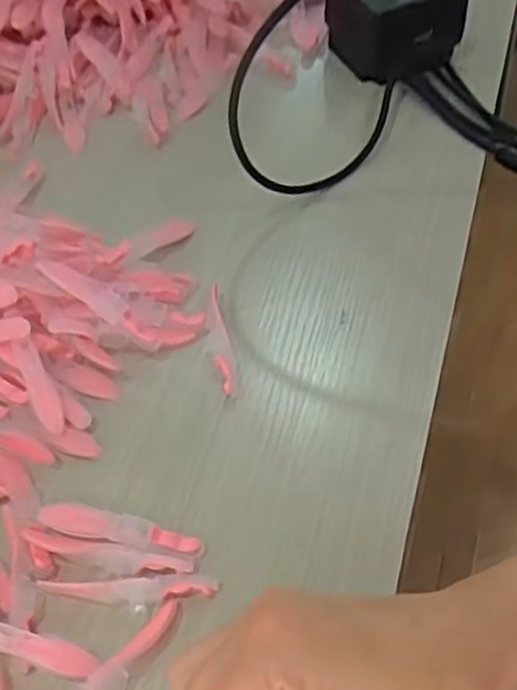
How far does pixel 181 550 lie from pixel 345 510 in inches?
3.16

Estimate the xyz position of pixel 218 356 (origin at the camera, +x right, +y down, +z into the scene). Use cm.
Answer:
(-2.2, 0.9, 40.1)

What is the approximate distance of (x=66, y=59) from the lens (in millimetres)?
606

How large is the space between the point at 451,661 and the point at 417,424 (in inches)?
6.18

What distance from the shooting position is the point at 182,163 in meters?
0.538

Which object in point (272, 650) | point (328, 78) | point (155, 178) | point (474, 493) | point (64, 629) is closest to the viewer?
point (272, 650)

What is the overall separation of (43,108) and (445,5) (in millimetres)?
292

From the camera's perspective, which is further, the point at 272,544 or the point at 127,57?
the point at 127,57

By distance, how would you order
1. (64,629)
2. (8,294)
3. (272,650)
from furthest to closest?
(8,294)
(64,629)
(272,650)

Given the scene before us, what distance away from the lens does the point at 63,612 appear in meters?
0.306

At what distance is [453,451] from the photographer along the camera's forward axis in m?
1.250

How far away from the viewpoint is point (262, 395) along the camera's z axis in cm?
38.4

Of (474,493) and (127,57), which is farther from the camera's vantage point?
(474,493)

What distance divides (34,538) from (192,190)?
0.936 ft

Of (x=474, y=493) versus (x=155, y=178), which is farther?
(x=474, y=493)

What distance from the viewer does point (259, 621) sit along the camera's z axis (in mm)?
222

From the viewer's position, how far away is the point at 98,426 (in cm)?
37.7

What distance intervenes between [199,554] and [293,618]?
0.345ft

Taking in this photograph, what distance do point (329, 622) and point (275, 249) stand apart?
0.282 metres

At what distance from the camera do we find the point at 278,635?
0.215m

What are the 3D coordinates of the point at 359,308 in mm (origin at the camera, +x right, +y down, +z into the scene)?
(56, -16, 427)

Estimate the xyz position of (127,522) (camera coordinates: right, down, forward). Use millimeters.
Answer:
(-61, 83, 323)

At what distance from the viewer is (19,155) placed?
552 mm
